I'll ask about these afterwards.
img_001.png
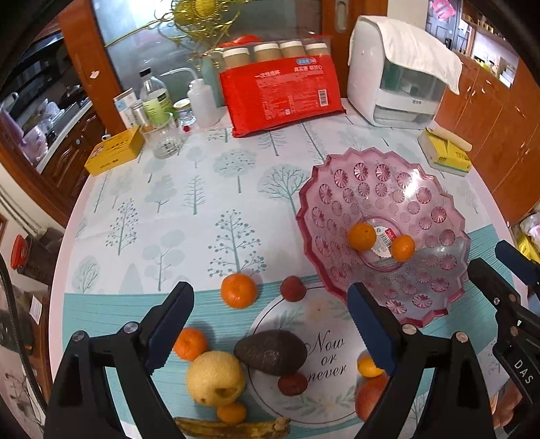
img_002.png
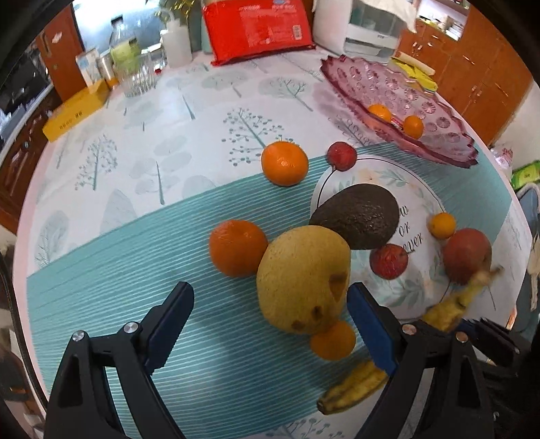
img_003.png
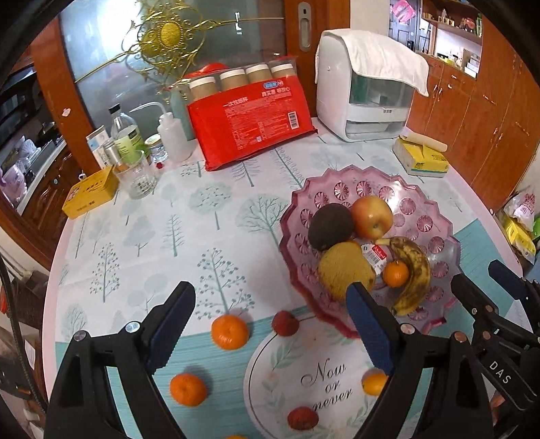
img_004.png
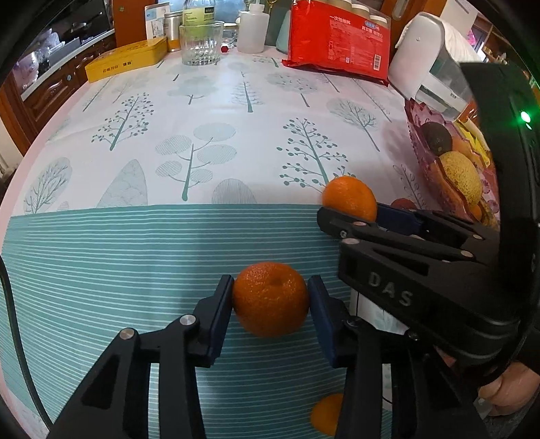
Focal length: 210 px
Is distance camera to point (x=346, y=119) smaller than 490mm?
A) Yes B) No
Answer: A)
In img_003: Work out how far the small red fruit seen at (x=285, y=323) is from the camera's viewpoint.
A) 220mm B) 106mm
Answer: A)
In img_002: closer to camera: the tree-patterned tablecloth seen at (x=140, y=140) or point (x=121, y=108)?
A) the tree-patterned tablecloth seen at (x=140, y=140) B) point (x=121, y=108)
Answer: A)
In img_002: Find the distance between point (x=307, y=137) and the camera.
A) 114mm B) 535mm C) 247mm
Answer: C)
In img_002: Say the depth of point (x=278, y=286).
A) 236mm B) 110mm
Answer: B)
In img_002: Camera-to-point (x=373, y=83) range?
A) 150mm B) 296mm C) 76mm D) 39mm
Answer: B)
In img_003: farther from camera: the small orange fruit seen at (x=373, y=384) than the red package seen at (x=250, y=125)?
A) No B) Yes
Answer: A)
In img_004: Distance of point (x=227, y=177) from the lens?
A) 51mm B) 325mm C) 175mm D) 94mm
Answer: C)
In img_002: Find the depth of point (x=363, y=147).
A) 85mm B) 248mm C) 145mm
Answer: B)
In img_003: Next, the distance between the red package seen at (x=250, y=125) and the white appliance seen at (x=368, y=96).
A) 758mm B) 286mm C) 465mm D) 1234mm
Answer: B)
